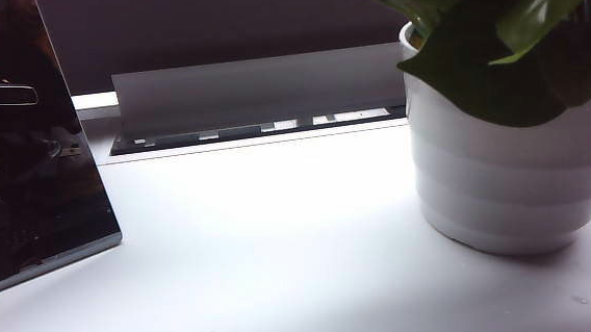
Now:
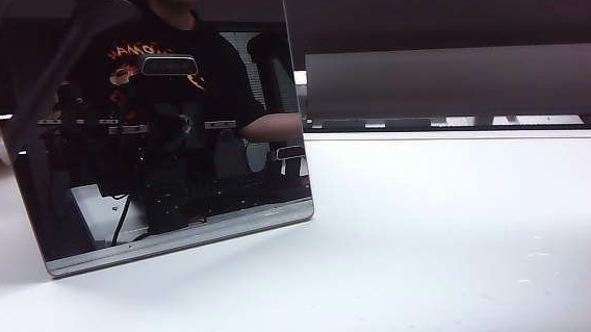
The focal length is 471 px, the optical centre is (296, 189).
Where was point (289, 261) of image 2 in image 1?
[94, 295]
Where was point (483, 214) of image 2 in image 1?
[291, 212]
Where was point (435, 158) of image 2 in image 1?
[250, 164]
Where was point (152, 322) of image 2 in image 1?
out of view
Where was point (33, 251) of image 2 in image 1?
out of view
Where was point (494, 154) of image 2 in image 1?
[304, 153]
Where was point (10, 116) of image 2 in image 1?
out of view
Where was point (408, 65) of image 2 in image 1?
[222, 76]
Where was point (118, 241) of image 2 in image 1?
out of view
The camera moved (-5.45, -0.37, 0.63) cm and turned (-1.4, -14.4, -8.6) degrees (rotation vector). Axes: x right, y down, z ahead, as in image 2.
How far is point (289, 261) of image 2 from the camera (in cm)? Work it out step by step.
In image 1: (94, 295)
Lens distortion: small
Corrected for the turn = (94, 295) rotated by (1.4, 14.4, 8.6) degrees = (212, 255)
Parallax in x = 212 - 289 = -77 px
Pixels from centre = 212 - 296 = -84 px
Depth = (focal length · move right - pixels from centre · move ahead) / parallax = (471 · (-5.45) - (-84) · 0.63) / (-77) = (-2566.95 - (-52.92)) / (-77) = -2514.03 / (-77) = 32.6 cm
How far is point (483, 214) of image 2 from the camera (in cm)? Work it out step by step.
In image 1: (291, 212)
Lens distortion: small
Corrected for the turn = (291, 212) rotated by (1.4, 14.4, 8.6) degrees = (408, 209)
Parallax in x = 408 - 483 = -75 px
Pixels from centre = 408 - 296 = 112 px
Depth = (focal length · move right - pixels from centre · move ahead) / parallax = (471 · (-5.45) - 112 · 0.63) / (-75) = (-2566.95 - 70.56) / (-75) = -2637.51 / (-75) = 35.2 cm
